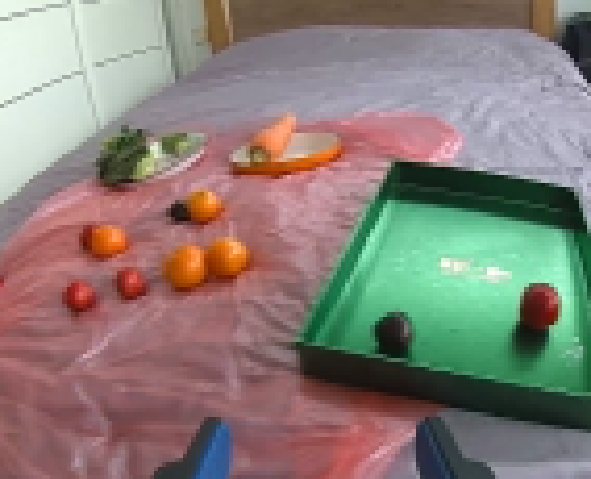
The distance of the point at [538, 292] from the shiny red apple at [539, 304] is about 0.9 cm.
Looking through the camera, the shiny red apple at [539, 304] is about 26.2 cm away.
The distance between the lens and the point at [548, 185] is 40.9 cm.
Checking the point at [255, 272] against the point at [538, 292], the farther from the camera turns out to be the point at [255, 272].
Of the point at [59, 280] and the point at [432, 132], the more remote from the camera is the point at [432, 132].
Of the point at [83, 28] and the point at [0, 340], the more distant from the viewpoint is the point at [83, 28].
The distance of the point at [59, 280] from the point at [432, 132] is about 50.4 cm.
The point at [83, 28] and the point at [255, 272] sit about 155.1 cm from each other.
